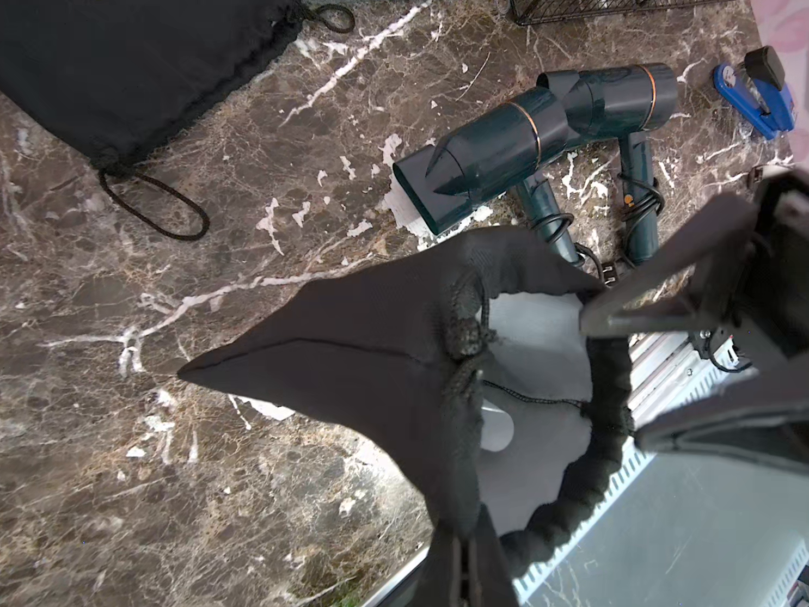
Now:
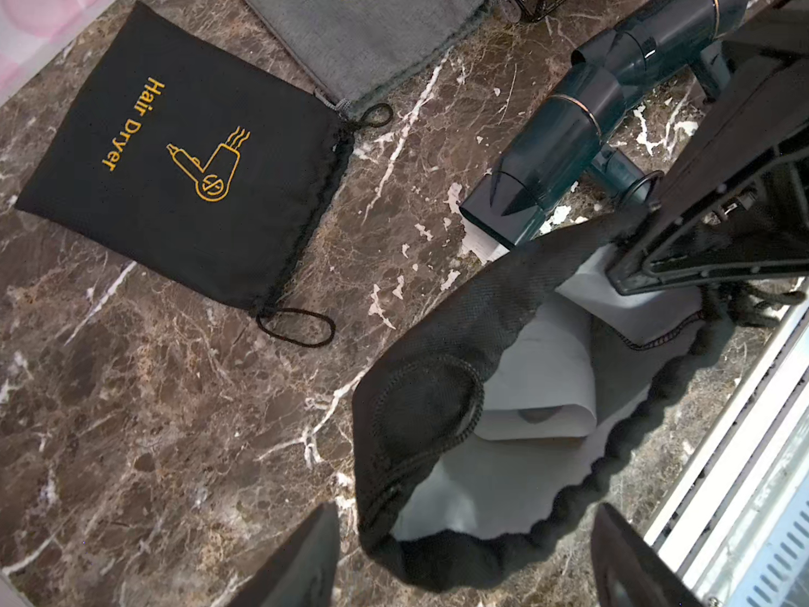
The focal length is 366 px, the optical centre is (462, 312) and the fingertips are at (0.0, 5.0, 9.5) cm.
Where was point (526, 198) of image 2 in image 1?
[460, 186]
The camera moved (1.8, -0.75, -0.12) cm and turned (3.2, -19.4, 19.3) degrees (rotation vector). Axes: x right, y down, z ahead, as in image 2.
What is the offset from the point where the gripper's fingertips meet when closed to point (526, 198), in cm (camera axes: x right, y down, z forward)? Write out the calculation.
Same point in image 1: (460, 186)
Lens distortion: small, but non-square pixels can throw off triangulation
Depth by eye ≈ 30.5 cm
Right of the camera ≈ 5.3 cm
Down from the camera ≈ -8.9 cm
Offset = (right, down, depth) - fingertips = (5.3, -8.9, 30.5) - (0.0, 5.0, 9.5) = (5.3, -13.9, 21.0) cm
If I closed now, would that point be between the fingertips? no
